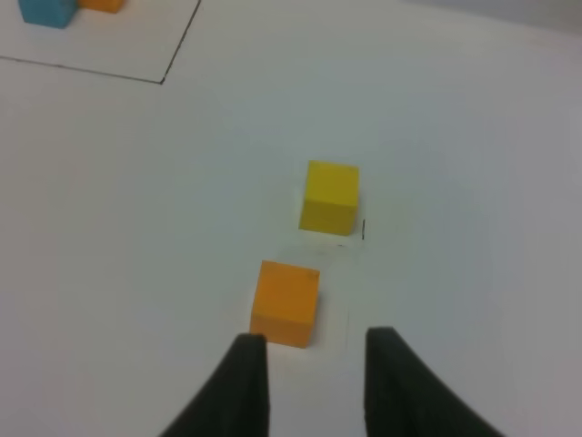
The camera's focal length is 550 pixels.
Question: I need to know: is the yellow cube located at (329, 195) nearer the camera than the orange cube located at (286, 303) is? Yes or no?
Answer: no

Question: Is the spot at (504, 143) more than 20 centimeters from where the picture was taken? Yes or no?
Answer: yes

